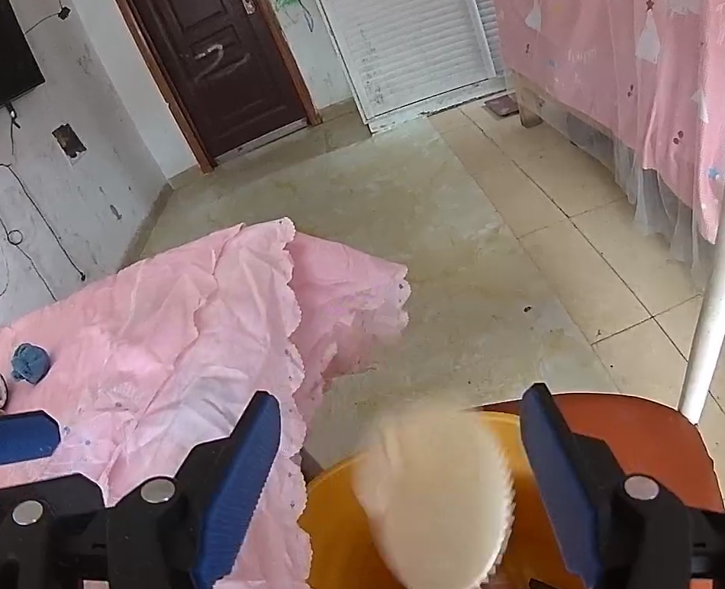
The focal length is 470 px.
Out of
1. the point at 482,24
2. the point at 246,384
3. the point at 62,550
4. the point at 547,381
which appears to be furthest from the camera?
the point at 482,24

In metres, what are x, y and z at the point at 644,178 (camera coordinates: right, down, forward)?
(0.772, -0.319, 1.093)

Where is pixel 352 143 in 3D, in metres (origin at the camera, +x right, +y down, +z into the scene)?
(-0.059, -0.826, 2.487)

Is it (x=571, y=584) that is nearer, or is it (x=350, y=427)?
(x=571, y=584)

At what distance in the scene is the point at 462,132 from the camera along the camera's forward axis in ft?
7.005

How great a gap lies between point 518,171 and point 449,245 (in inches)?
18.82

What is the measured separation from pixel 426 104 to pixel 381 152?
1.485ft

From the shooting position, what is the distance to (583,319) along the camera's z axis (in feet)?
3.614

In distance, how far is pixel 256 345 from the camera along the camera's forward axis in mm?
271

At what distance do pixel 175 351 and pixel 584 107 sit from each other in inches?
59.34

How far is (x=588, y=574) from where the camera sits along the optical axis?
0.062 meters

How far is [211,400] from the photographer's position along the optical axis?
23.3cm

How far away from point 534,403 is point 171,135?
3.304m

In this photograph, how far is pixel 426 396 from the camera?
3.687ft

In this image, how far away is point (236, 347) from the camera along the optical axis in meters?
0.265

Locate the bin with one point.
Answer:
[349,586]

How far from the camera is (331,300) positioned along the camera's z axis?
1.249 feet

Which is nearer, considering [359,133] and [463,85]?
[463,85]
